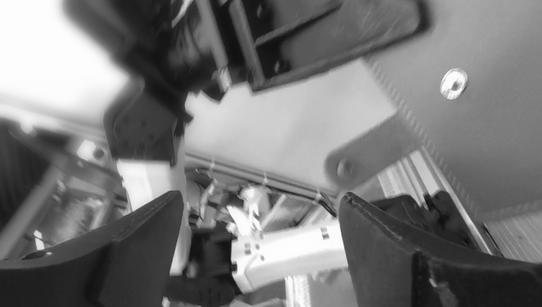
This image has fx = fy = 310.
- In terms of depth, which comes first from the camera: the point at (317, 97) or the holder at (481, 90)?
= holder at (481, 90)
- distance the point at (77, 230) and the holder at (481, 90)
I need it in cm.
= 407.4
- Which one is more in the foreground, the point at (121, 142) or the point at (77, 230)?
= point at (121, 142)
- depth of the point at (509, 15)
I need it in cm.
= 9.8
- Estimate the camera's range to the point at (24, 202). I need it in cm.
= 356.4
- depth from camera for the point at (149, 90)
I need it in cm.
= 24.8
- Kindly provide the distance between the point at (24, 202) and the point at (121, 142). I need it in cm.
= 434.6
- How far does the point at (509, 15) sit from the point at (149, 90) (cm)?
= 22.8
